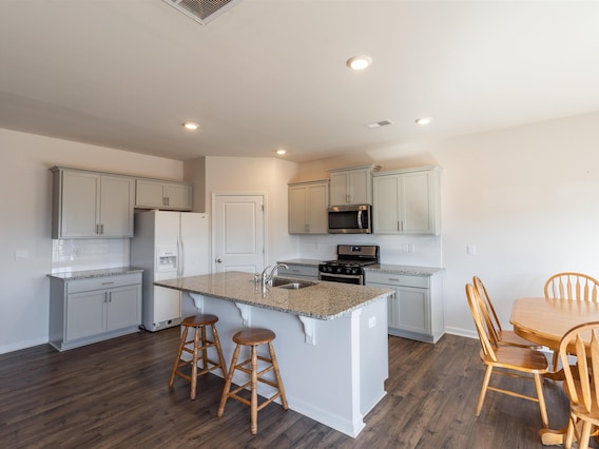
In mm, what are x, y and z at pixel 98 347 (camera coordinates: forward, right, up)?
(3762, -2414, -1474)

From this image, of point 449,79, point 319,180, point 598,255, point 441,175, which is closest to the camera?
point 449,79

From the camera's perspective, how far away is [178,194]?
5032 mm

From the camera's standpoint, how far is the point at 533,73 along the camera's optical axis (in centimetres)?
249

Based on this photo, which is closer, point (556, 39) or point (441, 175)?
point (556, 39)

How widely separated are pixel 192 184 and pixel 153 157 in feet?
2.39

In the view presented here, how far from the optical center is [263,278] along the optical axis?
9.02 feet

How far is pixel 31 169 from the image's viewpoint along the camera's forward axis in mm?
3871

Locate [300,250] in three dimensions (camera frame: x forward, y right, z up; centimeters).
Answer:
(567, 1, -46)

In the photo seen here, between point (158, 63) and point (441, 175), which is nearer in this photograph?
point (158, 63)

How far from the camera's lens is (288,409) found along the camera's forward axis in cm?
242

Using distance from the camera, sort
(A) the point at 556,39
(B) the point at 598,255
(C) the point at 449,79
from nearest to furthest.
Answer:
(A) the point at 556,39, (C) the point at 449,79, (B) the point at 598,255

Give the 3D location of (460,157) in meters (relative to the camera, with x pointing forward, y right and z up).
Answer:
(4.12, 2.08, 0.87)

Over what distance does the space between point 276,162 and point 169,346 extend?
10.3ft

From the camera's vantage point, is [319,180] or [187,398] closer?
[187,398]

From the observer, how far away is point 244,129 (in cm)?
372

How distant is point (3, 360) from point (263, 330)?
10.2 feet

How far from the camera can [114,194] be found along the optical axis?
169 inches

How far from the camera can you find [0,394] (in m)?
2.68

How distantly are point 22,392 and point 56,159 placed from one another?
9.05ft

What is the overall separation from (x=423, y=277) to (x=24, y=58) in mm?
4175

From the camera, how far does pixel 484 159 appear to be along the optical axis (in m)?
3.96

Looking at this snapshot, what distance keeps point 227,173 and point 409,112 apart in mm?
2926
